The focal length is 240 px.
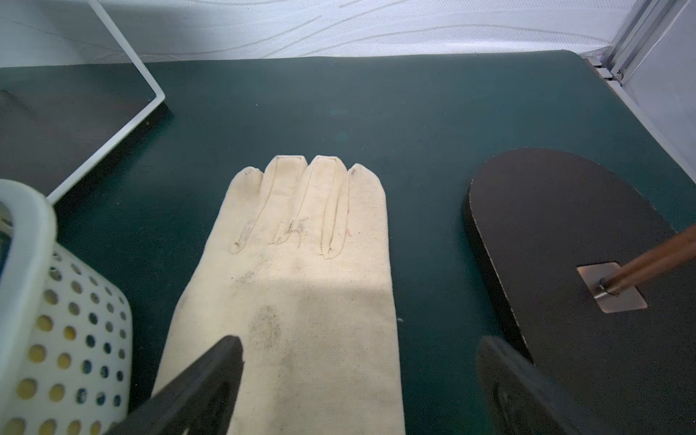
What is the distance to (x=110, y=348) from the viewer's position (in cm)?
13.8

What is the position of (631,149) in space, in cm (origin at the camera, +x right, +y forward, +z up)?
(27.4, 23.9, 6.0)

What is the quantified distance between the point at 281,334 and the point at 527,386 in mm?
127

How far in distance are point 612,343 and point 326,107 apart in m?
0.312

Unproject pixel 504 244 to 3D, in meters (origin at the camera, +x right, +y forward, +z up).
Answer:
(0.105, 0.170, -0.020)

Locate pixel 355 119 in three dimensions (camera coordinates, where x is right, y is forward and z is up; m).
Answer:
(0.003, 0.291, 0.106)

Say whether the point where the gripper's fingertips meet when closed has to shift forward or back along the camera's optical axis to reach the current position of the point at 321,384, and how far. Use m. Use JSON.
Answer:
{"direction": "forward", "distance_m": 0.042}

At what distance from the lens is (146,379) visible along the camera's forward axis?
151mm

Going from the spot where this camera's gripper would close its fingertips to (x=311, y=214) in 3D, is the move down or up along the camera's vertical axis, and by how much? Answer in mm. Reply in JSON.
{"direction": "up", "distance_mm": 51}

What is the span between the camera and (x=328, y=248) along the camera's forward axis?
178 millimetres

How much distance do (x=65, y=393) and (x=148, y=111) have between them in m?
0.288

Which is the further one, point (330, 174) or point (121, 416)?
point (330, 174)

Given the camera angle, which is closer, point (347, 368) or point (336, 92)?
point (347, 368)

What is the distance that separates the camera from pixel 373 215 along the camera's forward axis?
194mm

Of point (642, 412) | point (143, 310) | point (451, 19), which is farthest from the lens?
point (451, 19)

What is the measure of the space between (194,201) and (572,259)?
11.97 inches

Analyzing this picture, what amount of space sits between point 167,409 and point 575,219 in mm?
242

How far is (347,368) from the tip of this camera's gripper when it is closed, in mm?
56

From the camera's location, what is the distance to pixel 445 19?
34.4 centimetres

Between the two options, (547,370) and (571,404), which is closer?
(571,404)

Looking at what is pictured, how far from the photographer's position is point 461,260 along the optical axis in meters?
0.182

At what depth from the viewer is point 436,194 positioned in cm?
21.7

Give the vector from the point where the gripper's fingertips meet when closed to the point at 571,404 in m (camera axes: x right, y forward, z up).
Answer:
(0.055, -0.033, 0.006)

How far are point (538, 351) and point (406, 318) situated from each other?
0.072 m

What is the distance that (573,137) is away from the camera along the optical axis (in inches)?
9.98

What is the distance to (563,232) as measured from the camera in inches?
6.78

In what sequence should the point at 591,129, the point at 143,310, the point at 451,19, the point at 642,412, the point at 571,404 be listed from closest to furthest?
the point at 571,404, the point at 642,412, the point at 143,310, the point at 591,129, the point at 451,19
